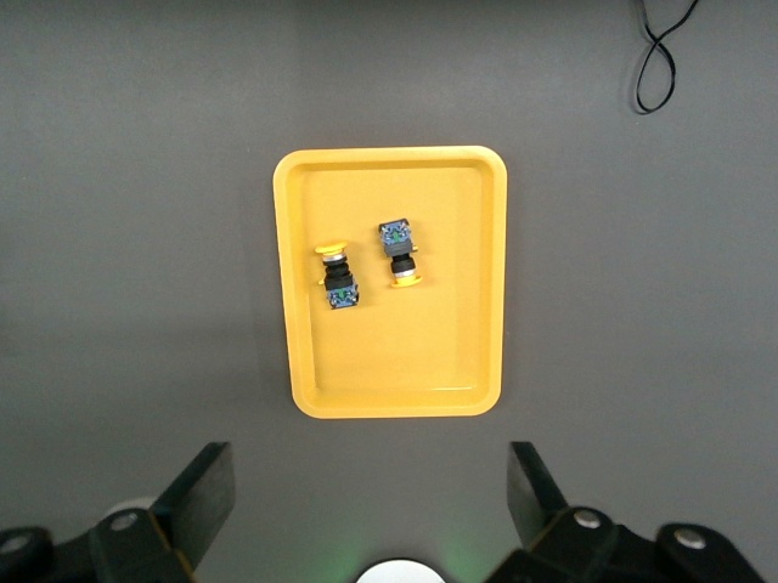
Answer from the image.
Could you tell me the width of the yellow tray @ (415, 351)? approx. 10.5 inches
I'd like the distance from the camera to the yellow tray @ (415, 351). approx. 24.2 inches
